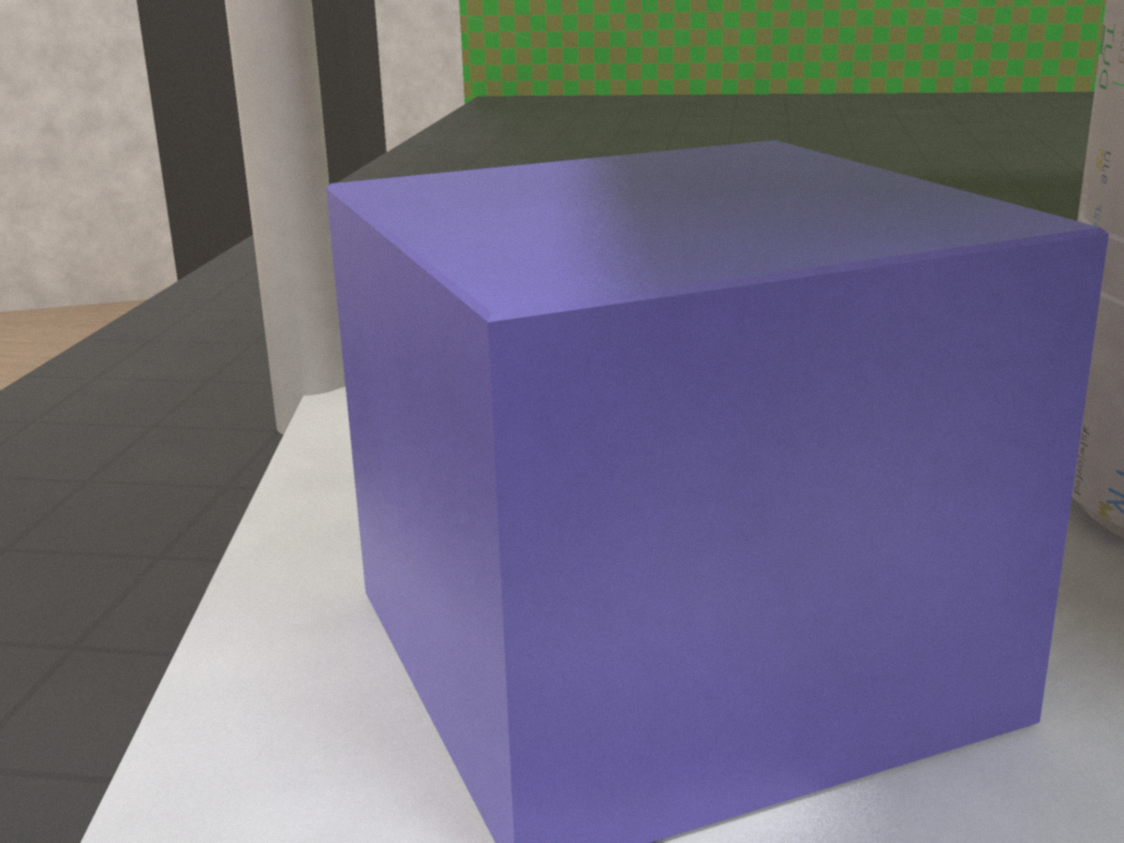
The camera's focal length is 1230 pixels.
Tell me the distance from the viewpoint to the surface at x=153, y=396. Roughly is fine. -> 0.39m.
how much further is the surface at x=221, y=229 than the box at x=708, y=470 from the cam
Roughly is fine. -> 1.39m.
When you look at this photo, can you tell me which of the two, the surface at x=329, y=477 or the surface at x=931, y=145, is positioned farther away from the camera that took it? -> The surface at x=931, y=145.
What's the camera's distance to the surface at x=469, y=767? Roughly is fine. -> 0.18m.
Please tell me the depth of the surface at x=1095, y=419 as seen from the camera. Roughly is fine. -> 0.25m.
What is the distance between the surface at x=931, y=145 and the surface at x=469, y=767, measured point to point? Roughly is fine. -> 0.68m.
